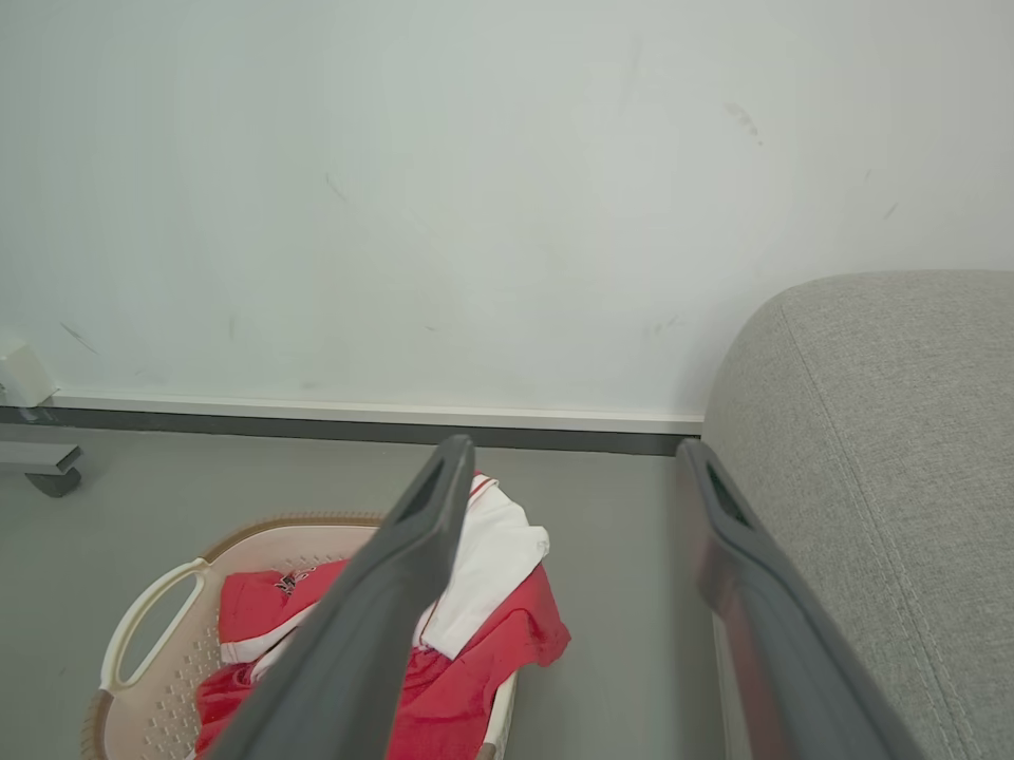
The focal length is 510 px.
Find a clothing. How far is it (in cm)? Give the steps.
Pixel: (505, 545)
Endpoints: (455, 658), (515, 503)
Apparent span = sqrt((515 - 455)^2 + (658 - 503)^2) = 166 px
True span ≈ 13.0 cm
Depth = focal length * true span / apparent span = 510 * 13.0 / 166 = 39.9 cm
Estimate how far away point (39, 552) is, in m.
0.645
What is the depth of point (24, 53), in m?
0.495
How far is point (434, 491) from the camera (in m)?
0.091
